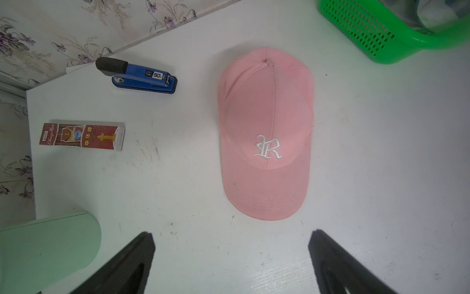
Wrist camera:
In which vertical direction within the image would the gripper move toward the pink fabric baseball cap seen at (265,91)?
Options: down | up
up
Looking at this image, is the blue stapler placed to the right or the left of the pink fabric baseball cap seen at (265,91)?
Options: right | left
left
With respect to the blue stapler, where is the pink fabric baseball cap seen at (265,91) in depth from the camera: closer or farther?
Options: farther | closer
closer
